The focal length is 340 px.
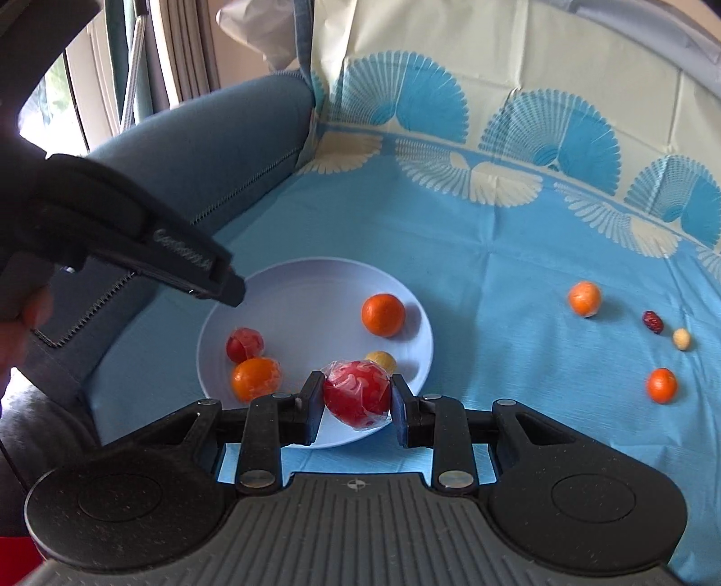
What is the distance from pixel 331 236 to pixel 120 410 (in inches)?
11.96

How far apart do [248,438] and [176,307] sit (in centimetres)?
28.9

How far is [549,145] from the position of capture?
1.557 feet

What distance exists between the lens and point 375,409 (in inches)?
4.79

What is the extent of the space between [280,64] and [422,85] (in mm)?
338

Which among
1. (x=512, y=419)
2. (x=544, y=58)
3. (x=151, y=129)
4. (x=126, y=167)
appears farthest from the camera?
(x=544, y=58)

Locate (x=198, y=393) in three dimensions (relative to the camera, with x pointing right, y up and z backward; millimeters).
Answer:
(-133, -76, -252)

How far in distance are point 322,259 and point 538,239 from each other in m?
0.288

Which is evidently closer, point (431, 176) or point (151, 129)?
point (151, 129)

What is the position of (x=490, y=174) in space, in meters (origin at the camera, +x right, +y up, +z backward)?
(0.225, 0.216, -0.513)

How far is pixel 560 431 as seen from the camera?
0.230 ft

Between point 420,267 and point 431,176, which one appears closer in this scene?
point 420,267

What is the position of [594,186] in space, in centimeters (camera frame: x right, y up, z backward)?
(42.6, 20.9, -47.5)

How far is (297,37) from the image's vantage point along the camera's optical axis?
1.689 ft

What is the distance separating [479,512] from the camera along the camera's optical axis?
47 mm

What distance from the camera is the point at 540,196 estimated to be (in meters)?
0.476

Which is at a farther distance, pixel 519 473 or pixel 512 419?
pixel 512 419

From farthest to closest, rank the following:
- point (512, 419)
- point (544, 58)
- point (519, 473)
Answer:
point (544, 58) > point (512, 419) > point (519, 473)

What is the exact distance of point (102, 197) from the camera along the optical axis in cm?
6.5

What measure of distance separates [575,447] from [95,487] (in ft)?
0.334

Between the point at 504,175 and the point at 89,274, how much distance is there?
1.979 ft

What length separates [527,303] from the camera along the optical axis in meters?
0.327

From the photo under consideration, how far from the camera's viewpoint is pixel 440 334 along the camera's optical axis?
30.4cm
